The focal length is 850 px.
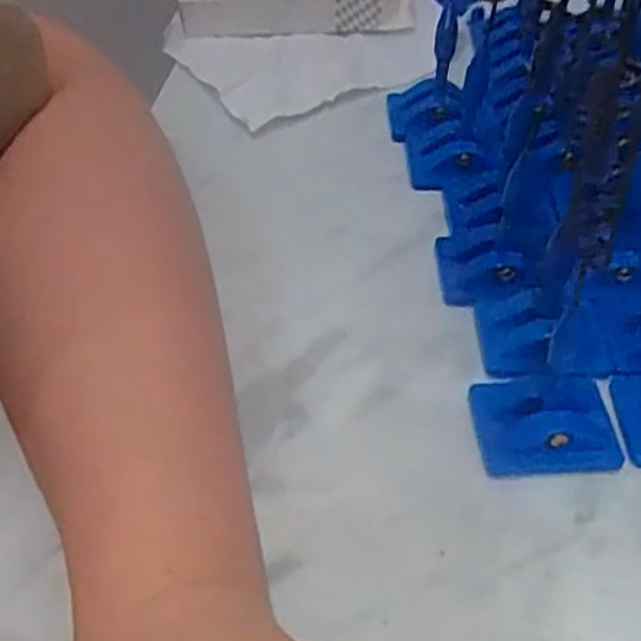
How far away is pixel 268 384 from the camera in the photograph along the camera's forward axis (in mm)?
299

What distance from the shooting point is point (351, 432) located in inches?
11.29

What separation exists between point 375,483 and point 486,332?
7.4 centimetres

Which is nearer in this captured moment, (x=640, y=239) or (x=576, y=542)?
(x=576, y=542)

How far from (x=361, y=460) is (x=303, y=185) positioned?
0.483 feet

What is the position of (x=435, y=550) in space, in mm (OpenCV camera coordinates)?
(34, 68, 256)

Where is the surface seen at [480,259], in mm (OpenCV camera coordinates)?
(62, -24, 328)

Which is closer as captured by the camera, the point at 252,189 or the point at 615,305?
the point at 615,305

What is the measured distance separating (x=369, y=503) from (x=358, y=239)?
125mm

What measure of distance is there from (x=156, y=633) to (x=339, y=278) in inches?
7.14

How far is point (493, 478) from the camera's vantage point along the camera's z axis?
27.3 centimetres

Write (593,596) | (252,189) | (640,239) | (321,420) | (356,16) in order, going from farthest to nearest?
1. (356,16)
2. (252,189)
3. (640,239)
4. (321,420)
5. (593,596)

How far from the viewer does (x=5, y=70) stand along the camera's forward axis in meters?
0.282

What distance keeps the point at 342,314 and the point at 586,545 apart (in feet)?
0.389

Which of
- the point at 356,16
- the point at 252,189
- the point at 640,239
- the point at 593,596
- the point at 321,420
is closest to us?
the point at 593,596

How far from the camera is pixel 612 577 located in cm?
25.3

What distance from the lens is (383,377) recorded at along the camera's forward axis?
30.3cm

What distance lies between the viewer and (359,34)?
1.477 feet

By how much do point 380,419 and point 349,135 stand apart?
0.535 ft

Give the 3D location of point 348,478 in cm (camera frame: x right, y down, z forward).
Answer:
(0.9, 5.0, 27.3)

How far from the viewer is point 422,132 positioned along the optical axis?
0.384 metres

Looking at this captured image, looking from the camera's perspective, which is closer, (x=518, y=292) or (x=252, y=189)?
(x=518, y=292)

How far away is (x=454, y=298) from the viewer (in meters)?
0.327
